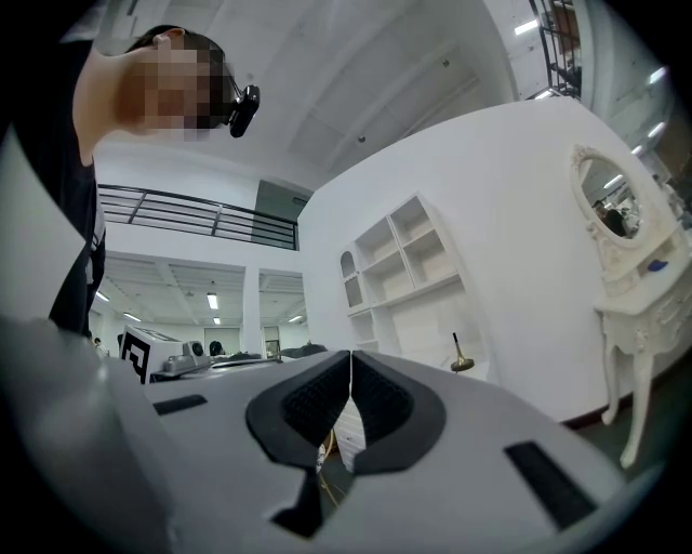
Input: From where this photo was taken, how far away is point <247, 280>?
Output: about 218 centimetres
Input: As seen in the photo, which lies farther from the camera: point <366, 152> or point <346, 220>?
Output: point <366, 152>
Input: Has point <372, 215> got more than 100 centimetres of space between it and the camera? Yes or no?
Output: yes
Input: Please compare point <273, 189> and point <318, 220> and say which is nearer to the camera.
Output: point <318, 220>
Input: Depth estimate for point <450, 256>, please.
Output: about 84 centimetres
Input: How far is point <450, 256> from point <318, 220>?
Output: about 219 centimetres
